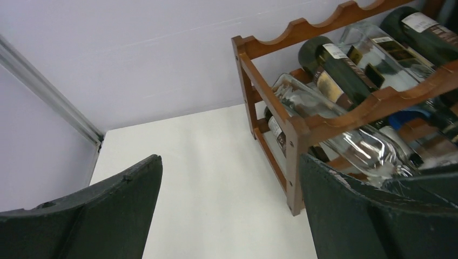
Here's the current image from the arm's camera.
Determine if the bottle near (344, 84) is positioned left of the end effector.
1) Yes
2) No
2
Would the hand remain short of the bottle near (344, 84) following a 10cm forward move along its axis?
1) Yes
2) No
1
Still short of the reddish-brown rack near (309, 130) after the jaws advance 3.2cm straight ahead?
1) No
2) Yes
2
